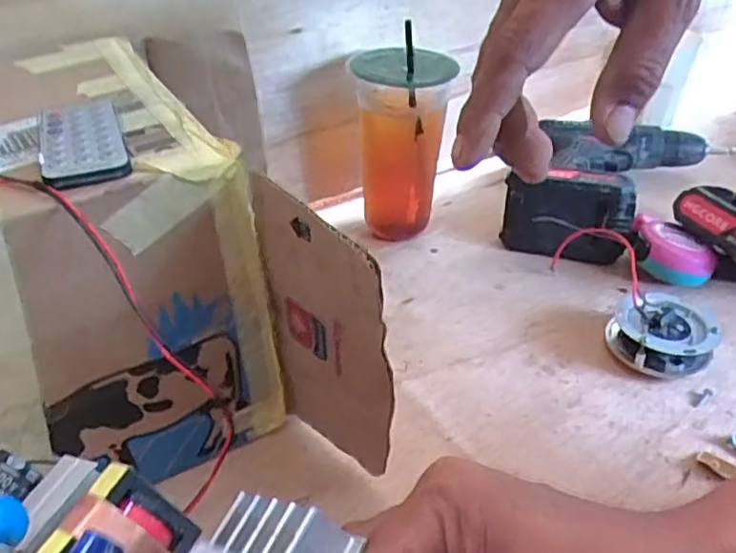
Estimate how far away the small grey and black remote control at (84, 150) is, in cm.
33.1
